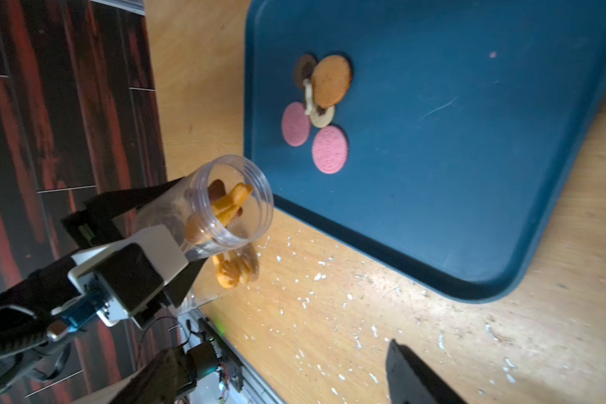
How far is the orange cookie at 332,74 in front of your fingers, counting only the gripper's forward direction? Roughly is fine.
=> 0.20 m
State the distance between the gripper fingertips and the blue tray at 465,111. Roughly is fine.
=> 0.18 m
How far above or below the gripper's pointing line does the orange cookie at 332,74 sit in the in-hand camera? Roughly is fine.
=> up 0.09 m
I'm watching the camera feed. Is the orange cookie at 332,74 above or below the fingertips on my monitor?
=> above
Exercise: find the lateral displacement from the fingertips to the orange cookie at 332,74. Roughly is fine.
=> right 0.05 m
